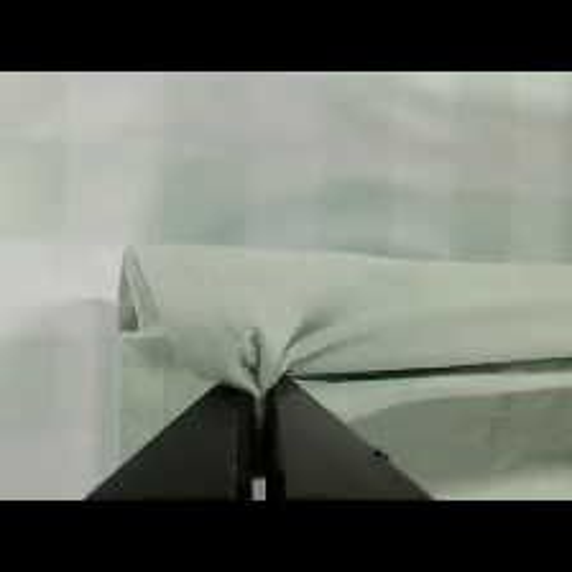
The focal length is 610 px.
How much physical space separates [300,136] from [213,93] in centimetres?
4.6

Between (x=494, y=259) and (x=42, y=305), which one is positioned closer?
(x=42, y=305)

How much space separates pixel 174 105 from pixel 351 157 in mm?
89

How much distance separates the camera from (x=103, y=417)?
0.843 ft

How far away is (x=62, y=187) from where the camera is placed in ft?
0.819

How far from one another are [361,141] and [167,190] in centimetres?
10.2

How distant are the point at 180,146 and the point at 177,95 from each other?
0.073 ft

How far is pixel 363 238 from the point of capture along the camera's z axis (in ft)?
0.999

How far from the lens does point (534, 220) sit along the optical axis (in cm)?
34.8

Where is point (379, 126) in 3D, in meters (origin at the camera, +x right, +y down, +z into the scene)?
(0.056, -0.085, 0.306)

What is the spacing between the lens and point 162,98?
265mm

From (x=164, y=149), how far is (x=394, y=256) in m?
0.127

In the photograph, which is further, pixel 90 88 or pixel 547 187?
pixel 547 187

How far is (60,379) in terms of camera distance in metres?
0.250

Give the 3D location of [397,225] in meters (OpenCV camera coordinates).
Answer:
(0.066, -0.036, 0.312)

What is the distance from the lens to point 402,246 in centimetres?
31.4

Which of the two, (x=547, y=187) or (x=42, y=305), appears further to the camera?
(x=547, y=187)

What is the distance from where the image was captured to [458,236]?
32.7cm

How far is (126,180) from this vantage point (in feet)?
0.851

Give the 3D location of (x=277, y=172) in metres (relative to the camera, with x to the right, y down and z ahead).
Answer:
(0.005, -0.058, 0.286)

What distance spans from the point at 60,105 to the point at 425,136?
0.180 m
